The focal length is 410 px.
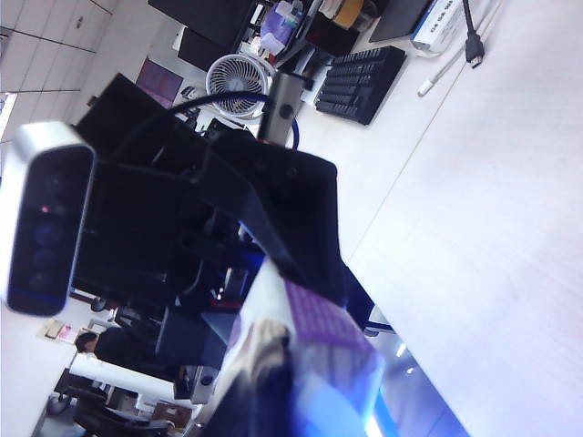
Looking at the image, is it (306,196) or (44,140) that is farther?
(306,196)

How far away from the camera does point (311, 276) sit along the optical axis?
13.4cm

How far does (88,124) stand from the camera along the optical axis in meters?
0.221

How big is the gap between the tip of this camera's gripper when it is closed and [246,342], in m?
0.009

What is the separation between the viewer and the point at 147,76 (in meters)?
5.134

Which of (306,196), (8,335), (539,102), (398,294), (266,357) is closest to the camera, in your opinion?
(266,357)

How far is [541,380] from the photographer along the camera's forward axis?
0.860 ft

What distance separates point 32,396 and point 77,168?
5.033 meters

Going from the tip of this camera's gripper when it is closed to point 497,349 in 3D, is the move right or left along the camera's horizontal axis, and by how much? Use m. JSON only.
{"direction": "right", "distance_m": 0.154}

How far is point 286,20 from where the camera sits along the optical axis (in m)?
1.175

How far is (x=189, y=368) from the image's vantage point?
0.217m

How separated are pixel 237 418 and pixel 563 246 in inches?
11.27

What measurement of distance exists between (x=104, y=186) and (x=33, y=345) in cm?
512.9

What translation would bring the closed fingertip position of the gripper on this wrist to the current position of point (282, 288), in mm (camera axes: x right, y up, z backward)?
(5, 15, -31)

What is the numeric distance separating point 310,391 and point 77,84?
20.680 feet

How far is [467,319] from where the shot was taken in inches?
13.29

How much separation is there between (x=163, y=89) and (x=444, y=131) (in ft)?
17.189

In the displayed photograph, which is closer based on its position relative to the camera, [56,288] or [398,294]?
[56,288]

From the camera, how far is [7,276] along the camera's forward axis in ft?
0.491

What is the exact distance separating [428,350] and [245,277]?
0.752 ft

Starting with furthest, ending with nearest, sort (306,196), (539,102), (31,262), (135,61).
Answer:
(135,61) > (539,102) > (306,196) > (31,262)

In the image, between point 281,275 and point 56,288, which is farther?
point 56,288

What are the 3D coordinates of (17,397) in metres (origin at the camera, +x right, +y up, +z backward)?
(-2.752, -1.779, -4.074)

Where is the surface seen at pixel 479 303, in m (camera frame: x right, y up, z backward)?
(0.147, -0.069, -0.334)

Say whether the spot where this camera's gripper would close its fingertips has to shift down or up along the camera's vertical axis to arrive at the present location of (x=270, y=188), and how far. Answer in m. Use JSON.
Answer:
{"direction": "up", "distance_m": 0.050}

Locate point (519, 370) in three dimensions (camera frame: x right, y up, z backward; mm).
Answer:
(149, -102, -279)

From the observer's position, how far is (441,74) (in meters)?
0.557
